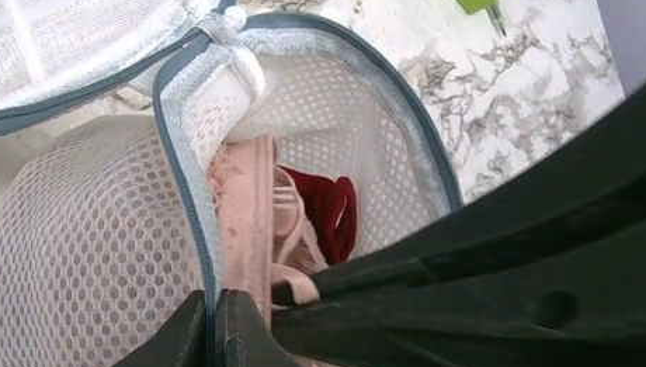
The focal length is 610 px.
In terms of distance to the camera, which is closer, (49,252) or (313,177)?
(49,252)

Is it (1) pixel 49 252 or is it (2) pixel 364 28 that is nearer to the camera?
(1) pixel 49 252

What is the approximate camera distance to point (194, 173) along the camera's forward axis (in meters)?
0.151

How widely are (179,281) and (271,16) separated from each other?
10.3cm

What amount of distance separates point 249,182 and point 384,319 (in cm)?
6.1

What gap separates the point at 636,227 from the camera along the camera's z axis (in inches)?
4.71

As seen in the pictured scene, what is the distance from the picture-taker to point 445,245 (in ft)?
0.490

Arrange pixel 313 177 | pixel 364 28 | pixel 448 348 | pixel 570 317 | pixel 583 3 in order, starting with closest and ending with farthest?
1. pixel 570 317
2. pixel 448 348
3. pixel 313 177
4. pixel 364 28
5. pixel 583 3

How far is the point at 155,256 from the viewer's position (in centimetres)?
15.0

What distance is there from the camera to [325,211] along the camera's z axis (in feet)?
0.769

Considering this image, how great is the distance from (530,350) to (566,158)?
0.044 metres

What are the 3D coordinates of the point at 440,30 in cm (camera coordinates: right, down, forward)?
(8.5, -11.3, 47.7)

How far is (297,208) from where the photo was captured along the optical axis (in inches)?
8.36

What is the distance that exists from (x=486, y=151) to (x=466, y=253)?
361 millimetres

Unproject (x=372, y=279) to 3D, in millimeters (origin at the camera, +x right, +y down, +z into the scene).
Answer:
(12, 24, 156)

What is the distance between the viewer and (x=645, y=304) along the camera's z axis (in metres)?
0.112

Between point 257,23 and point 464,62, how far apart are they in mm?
317

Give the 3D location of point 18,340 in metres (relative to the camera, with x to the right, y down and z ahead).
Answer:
(-0.088, 0.046, 0.164)

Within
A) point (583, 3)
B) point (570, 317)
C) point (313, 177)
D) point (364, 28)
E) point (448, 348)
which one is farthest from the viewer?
point (583, 3)

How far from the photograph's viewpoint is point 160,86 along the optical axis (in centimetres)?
16.8

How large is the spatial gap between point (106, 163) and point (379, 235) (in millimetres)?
111

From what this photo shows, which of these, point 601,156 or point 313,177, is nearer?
point 601,156

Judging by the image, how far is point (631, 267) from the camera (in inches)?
4.62
